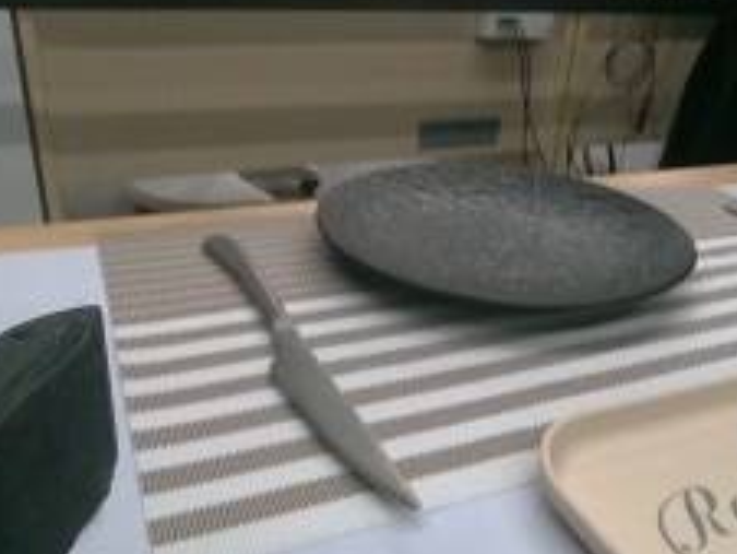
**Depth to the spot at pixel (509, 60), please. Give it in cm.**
159.8 cm from the camera.

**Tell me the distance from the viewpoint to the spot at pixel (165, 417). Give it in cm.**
It's 25.8 cm away.

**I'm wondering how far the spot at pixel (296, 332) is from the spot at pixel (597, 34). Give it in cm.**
Approximately 157.6 cm.

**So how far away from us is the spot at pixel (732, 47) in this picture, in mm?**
The depth is 1437 mm.

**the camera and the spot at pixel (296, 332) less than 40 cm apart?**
yep

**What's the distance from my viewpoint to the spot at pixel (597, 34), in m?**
Maybe 1.661 m.

